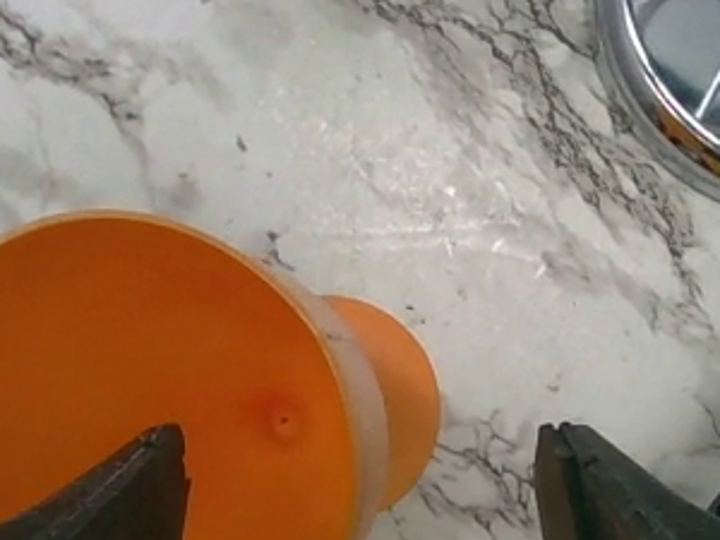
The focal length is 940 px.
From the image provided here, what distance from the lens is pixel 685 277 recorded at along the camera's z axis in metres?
0.292

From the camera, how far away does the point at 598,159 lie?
30.0 centimetres

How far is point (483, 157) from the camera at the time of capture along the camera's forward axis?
307 mm

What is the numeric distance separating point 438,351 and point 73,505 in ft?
0.665

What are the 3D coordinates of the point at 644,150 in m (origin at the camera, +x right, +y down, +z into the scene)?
(0.091, -0.038, 0.298)

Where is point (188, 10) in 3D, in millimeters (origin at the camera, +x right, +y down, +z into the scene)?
(-58, -89, 331)

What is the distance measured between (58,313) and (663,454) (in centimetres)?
19.4

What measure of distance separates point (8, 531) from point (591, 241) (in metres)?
0.229

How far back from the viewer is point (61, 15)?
0.340 m

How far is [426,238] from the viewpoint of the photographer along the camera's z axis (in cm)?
30.8

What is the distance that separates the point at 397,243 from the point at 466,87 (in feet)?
0.183

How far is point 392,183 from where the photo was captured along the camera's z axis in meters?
0.312

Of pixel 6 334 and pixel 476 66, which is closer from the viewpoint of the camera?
pixel 6 334

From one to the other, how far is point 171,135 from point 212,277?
6.43 inches

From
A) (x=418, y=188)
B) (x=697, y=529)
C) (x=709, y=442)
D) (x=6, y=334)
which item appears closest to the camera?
(x=697, y=529)

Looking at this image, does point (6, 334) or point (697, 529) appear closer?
point (697, 529)

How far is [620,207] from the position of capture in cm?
29.8

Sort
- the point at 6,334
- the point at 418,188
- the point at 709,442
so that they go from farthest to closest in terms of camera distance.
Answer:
the point at 418,188 → the point at 709,442 → the point at 6,334

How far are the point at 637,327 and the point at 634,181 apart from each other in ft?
0.153

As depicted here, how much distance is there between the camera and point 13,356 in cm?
17.4

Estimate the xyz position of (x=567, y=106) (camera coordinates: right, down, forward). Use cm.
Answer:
(6.7, -5.2, 30.4)

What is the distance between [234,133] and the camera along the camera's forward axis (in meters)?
0.324

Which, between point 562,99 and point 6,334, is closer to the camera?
point 6,334
